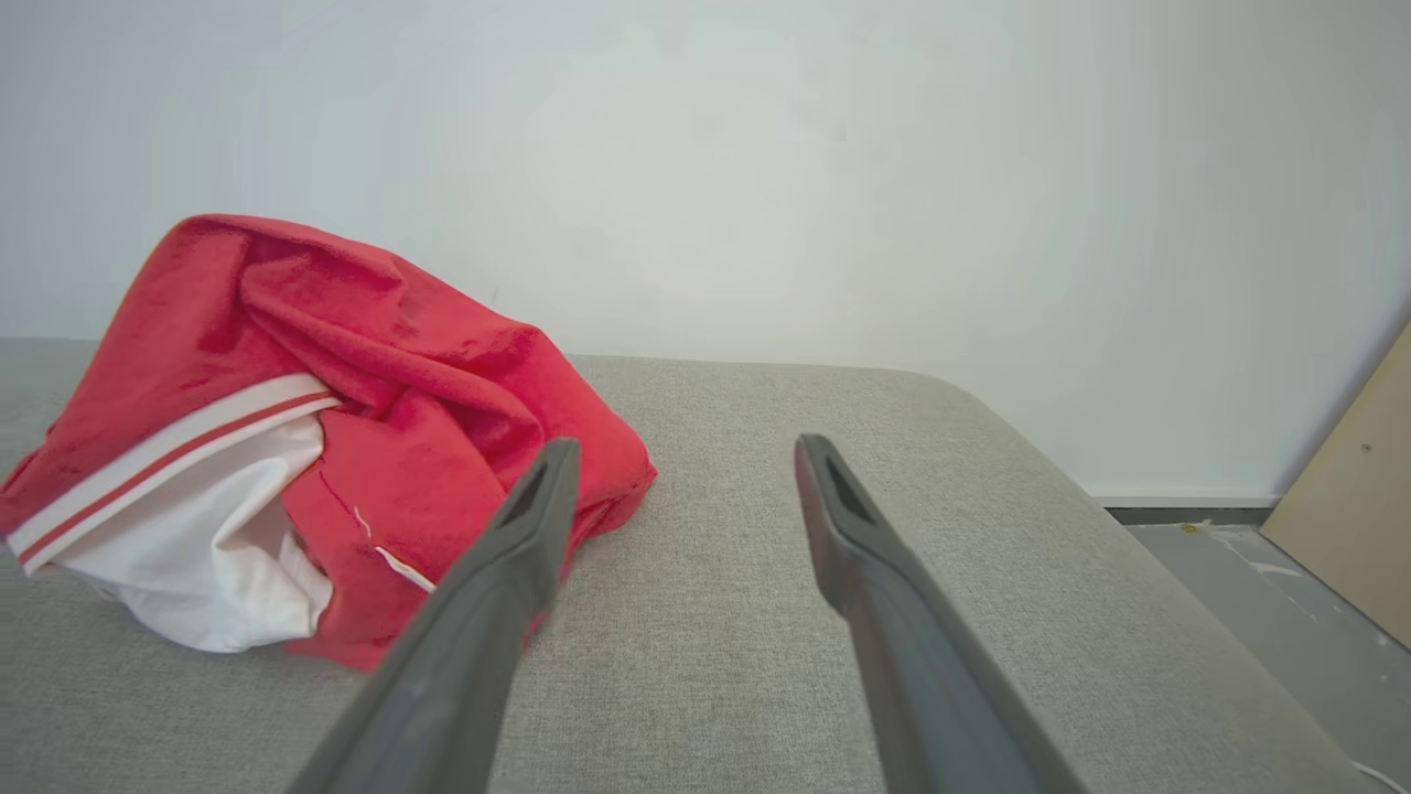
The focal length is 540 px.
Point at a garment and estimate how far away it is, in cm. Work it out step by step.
Pixel: (311, 417)
Endpoints: (241, 648), (434, 278)
Size in pixels = sqrt((434 - 241)^2 + (648 - 278)^2) = 417 px
Real size: about 18.2 cm
Depth = focal length * real size / size in pixels = 540 * 18.2 / 417 = 23.6 cm
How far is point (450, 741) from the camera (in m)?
0.060
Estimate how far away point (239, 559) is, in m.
0.199
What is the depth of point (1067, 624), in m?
0.273
